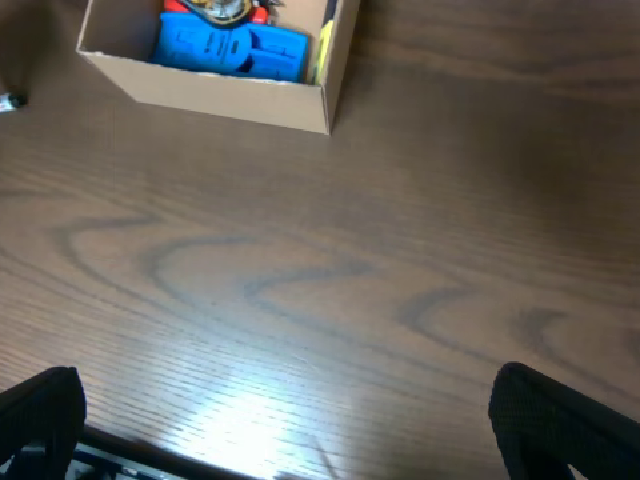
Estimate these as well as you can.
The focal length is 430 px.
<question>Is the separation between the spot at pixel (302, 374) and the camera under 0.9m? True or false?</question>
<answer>True</answer>
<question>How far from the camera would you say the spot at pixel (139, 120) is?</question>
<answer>0.40m</answer>
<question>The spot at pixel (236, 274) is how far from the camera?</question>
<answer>0.38m</answer>
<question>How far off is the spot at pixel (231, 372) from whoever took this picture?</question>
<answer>0.37m</answer>
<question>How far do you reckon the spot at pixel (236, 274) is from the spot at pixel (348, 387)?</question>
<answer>0.14m</answer>
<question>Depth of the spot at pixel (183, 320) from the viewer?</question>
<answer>0.38m</answer>
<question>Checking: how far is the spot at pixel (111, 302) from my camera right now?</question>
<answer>0.39m</answer>
